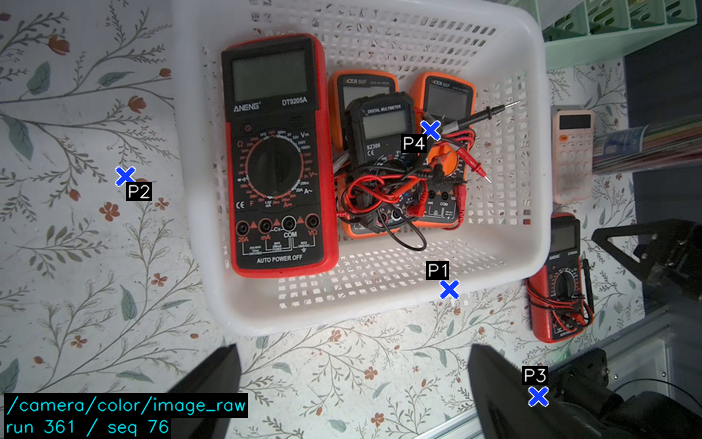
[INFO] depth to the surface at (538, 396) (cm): 7
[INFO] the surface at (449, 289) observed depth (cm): 24
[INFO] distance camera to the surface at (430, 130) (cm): 29
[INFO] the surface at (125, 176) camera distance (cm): 25
